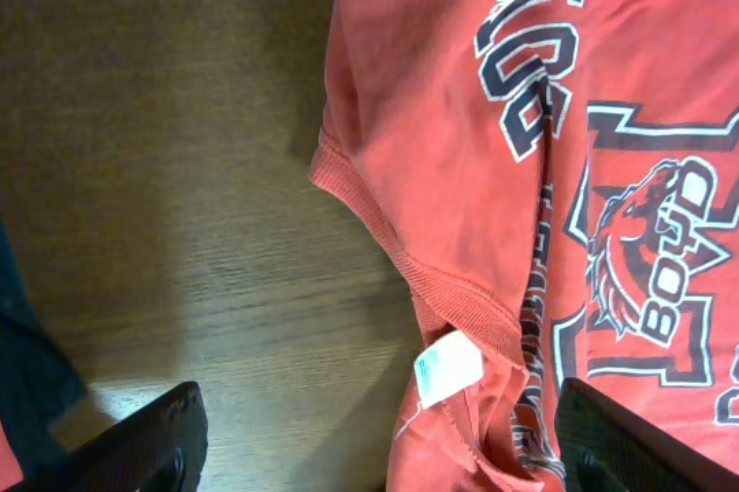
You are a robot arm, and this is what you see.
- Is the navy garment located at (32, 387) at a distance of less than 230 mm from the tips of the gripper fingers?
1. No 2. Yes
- 2.
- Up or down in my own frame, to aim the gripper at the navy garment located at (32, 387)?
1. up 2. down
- 2.
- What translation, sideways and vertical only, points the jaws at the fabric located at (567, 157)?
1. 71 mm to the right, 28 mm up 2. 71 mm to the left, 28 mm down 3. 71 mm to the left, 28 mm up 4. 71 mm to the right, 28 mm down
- 1.
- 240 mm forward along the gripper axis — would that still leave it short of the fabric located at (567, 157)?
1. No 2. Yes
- 1.
